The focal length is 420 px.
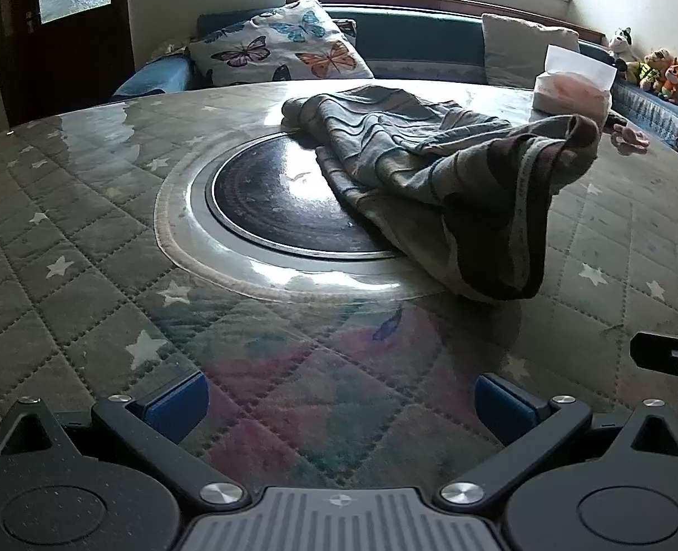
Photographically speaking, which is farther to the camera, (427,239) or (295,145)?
(295,145)

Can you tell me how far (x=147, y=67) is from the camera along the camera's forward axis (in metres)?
1.32

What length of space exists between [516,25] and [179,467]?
221.7 cm

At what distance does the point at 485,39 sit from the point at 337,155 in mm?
1858

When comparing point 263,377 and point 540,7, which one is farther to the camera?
point 540,7

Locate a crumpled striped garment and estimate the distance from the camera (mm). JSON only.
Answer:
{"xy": [427, 184], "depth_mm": 260}

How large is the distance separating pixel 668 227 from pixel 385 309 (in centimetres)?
32.9

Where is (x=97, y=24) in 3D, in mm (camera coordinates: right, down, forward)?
(-1282, -1320, 1613)

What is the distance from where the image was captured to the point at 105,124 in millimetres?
495

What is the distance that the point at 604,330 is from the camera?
21.7cm

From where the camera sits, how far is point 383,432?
0.17m

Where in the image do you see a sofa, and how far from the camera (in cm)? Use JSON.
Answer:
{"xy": [411, 36], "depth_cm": 173.0}

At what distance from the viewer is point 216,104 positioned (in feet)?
1.74

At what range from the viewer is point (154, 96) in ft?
1.92

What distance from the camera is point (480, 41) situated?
175.2 cm

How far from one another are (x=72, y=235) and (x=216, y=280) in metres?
0.15

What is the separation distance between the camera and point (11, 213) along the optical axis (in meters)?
0.32

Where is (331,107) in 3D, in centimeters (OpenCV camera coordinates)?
(-0.9, -17.8, 41.6)

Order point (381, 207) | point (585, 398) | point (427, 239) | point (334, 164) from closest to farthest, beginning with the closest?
point (585, 398)
point (427, 239)
point (381, 207)
point (334, 164)
